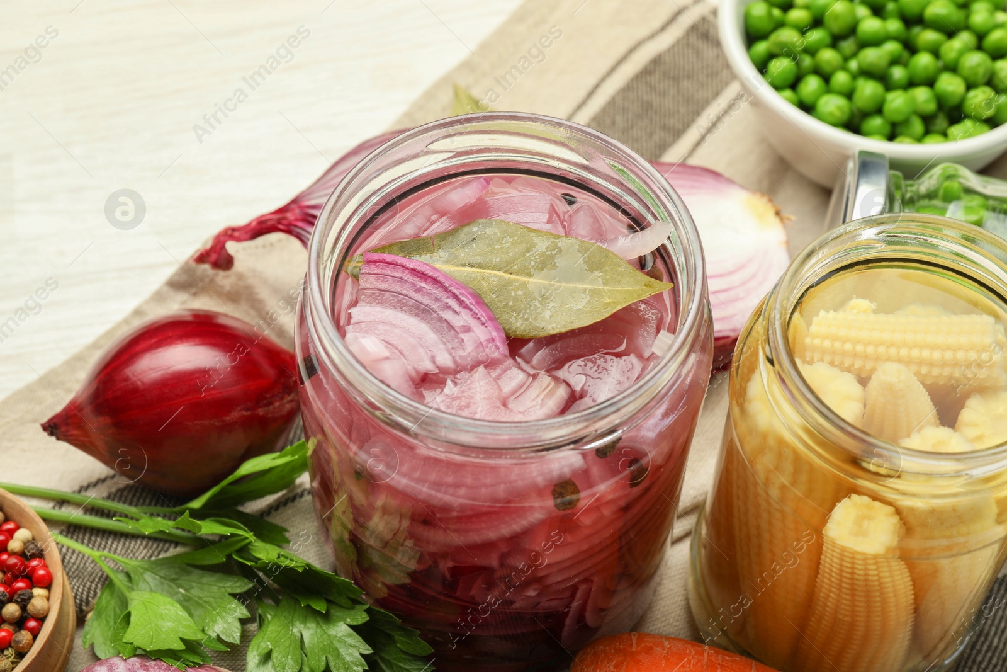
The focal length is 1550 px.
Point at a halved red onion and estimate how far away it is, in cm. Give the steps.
Pixel: (731, 246)
Edges: (715, 171), (729, 361)
Apparent size = sqrt((729 - 715)^2 + (361 - 171)^2) = 191 px
True size: about 5.2 cm
Depth = focal length * true size / apparent size = 1550 * 5.2 / 191 = 42.2 cm
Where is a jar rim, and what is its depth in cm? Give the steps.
Pixel: (505, 429)
Edges: (302, 302), (704, 284)
Apparent size = sqrt((704 - 302)^2 + (302 - 284)^2) = 402 px
True size: about 8.0 cm
Depth = focal length * true size / apparent size = 1550 * 8.0 / 402 = 30.8 cm
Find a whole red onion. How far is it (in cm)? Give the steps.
Pixel: (181, 401)
Edges: (50, 435), (294, 373)
Apparent size = sqrt((294 - 50)^2 + (435 - 373)^2) = 252 px
True size: about 6.2 cm
Depth = focal length * true size / apparent size = 1550 * 6.2 / 252 = 38.1 cm
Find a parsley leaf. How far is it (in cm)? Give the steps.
Pixel: (196, 594)
Edges: (121, 559), (246, 618)
Apparent size = sqrt((246 - 121)^2 + (618 - 559)^2) = 138 px
True size: about 3.3 cm
Depth = focal length * true size / apparent size = 1550 * 3.3 / 138 = 37.1 cm
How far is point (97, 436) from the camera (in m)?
0.384
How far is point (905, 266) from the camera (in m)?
0.339
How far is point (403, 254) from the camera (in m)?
0.325
